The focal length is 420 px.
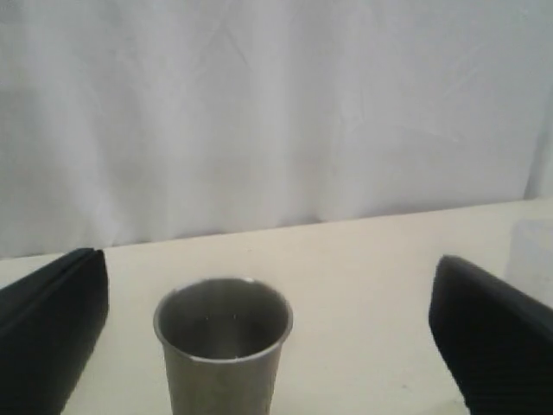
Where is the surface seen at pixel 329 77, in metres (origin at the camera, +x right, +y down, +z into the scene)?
(0.082, -0.164, 0.633)

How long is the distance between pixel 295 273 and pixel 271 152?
0.188 metres

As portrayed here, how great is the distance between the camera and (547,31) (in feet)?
2.388

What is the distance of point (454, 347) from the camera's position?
9.4cm

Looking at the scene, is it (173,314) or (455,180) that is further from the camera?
(455,180)

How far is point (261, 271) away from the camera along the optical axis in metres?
0.558

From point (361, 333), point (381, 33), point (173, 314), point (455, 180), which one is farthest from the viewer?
point (455, 180)

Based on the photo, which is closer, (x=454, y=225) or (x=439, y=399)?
(x=439, y=399)

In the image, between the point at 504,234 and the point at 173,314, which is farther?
the point at 504,234

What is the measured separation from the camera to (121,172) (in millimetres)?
570

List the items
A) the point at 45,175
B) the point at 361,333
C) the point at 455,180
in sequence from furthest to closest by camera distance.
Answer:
the point at 455,180 > the point at 45,175 > the point at 361,333

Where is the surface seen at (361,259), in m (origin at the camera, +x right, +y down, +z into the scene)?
(0.123, 0.101, 0.601)

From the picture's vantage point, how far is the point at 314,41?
0.604m

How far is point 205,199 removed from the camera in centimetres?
62.9

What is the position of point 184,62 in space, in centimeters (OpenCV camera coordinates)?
(-11.6, -16.1, 54.9)

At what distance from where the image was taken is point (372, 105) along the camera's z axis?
26.70 inches

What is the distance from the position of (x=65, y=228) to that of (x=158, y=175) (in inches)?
5.48

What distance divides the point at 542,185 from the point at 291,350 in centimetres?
70.0

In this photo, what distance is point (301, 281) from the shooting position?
540mm

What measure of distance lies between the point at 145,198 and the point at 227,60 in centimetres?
22.1

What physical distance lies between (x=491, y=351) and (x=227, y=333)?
9.96 inches

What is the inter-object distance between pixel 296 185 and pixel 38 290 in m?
0.603

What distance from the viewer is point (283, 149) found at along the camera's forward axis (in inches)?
25.41
